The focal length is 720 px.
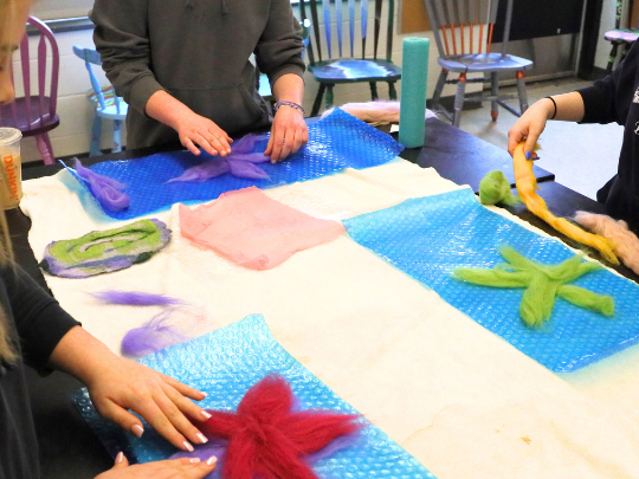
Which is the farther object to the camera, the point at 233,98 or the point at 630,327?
the point at 233,98

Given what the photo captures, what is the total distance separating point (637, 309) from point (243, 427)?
72 cm

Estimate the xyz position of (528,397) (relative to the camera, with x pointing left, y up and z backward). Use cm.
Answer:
(-30, -22, -103)

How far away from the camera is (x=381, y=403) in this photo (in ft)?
3.39

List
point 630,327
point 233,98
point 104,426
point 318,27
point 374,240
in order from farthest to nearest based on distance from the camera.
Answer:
1. point 318,27
2. point 233,98
3. point 374,240
4. point 630,327
5. point 104,426

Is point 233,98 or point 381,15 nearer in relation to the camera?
point 233,98

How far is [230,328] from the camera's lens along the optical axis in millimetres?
1172

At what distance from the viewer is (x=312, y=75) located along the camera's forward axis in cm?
376

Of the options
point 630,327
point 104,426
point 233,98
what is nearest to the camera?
point 104,426

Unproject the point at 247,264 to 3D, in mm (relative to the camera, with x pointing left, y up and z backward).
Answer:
(138, -47, -1391)

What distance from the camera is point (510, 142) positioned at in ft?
5.53

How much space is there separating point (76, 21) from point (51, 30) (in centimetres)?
15

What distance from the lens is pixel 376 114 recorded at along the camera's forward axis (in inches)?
83.1

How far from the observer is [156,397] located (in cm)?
93

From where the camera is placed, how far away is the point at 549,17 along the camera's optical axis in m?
4.93

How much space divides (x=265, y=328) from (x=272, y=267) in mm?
235

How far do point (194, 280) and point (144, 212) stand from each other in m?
0.35

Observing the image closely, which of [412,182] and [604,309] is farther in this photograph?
[412,182]

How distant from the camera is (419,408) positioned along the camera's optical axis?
3.35ft

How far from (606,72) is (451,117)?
1358 mm

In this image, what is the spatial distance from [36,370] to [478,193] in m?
1.03

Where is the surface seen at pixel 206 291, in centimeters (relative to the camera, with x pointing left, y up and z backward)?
(21, -9, -132)

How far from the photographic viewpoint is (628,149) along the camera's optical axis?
172 centimetres
